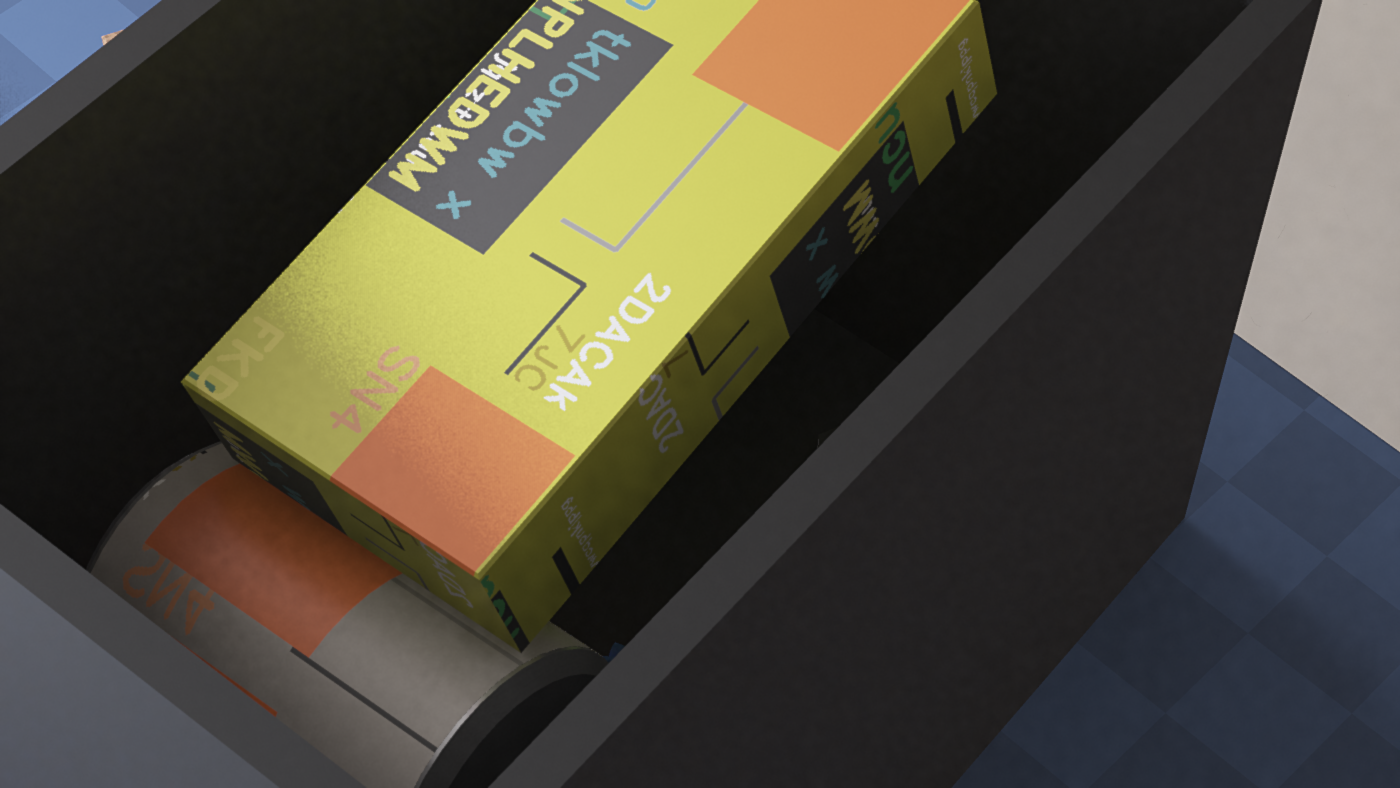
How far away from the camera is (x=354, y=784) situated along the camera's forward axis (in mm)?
532

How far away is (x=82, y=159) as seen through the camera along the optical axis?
638 millimetres

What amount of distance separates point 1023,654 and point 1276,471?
0.404 ft

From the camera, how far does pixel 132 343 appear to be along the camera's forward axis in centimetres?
69.5

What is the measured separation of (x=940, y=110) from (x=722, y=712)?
0.15 meters

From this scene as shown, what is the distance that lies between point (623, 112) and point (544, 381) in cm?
7.1

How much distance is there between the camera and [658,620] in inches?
21.78

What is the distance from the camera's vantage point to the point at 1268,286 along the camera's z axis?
1.69 metres

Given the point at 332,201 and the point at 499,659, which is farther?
the point at 332,201

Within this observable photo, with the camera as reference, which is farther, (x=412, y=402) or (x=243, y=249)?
(x=243, y=249)

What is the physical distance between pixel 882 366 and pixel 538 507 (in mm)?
284

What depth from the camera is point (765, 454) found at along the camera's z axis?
2.758 ft

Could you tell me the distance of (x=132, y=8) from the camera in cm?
94.7

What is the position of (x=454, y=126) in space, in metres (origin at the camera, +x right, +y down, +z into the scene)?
(-0.056, -0.061, 0.650)

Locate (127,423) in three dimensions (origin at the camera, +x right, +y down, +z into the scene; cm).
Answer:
(-14.2, 0.7, 71.2)

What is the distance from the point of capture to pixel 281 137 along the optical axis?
2.293 feet

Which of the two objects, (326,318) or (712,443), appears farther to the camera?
(712,443)
